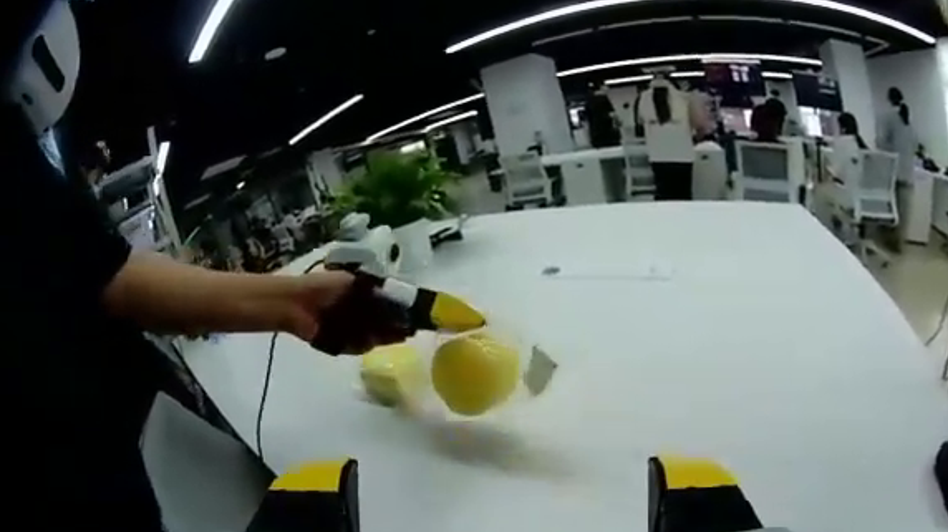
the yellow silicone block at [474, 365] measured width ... 8 centimetres.
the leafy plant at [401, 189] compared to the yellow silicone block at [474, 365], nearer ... The yellow silicone block.
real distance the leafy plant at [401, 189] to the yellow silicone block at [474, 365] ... 69 centimetres.
